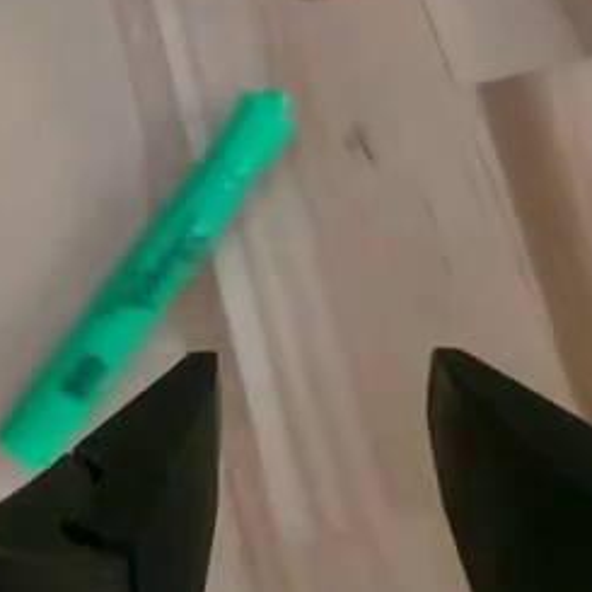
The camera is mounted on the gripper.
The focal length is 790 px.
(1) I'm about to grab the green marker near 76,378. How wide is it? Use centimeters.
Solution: 1.7 cm.
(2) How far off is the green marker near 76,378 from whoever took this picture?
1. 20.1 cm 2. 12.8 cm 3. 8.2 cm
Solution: 1
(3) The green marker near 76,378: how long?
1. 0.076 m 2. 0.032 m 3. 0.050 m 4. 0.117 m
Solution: 4
